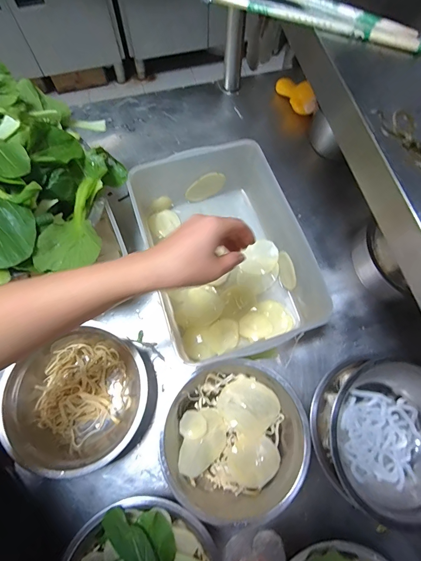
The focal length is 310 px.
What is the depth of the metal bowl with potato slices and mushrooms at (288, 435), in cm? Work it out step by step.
Endpoints: (234, 359), (234, 525)
Physical span ≈ 23.0 cm
Span in pixels = 525 - 359 = 166 px
Distance = focal length · physical span / span in pixels = 310 · 23.0 / 166 = 43.0 cm
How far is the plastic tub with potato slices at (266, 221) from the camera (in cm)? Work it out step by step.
Endpoints: (194, 148), (262, 352)
Physical span ≈ 34.2 cm
Span in pixels = √((262 - 194)² + (352 - 148)²) = 215 px
Distance = focal length · physical span / span in pixels = 310 · 34.2 / 215 = 49.3 cm
